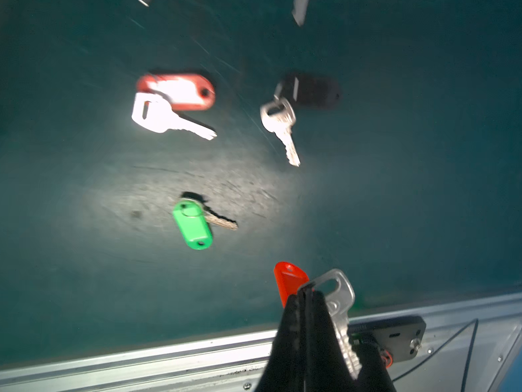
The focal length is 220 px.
From the image, estimate how long the orange-tagged key near (188, 91) really is. Report lengths in inches. No need to be exact. Leave out the unit.
2
From where this photo was taken, how far away is the orange-tagged key near (188, 91), in inches? No need to be exact. Leave out the unit.
6
